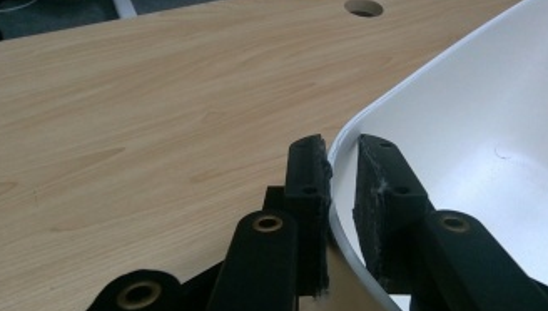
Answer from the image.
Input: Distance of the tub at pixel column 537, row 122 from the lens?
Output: The tub at pixel column 537, row 122 sits about 23.8 centimetres away.
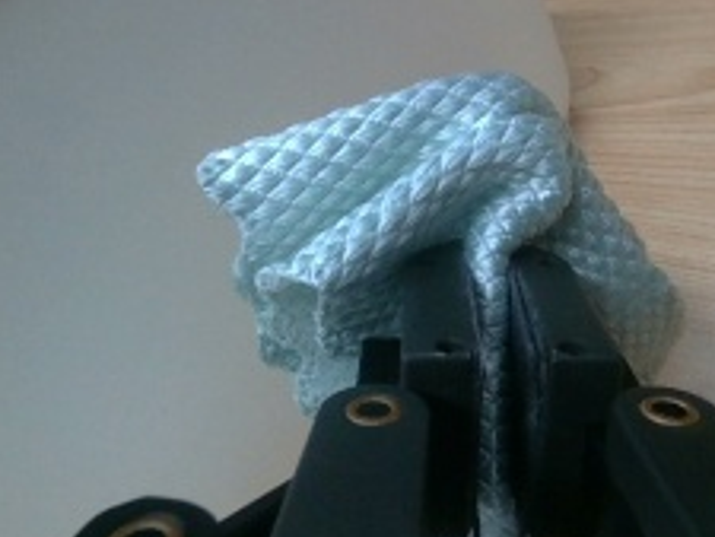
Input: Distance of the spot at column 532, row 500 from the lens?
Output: The spot at column 532, row 500 sits about 7.8 centimetres away.
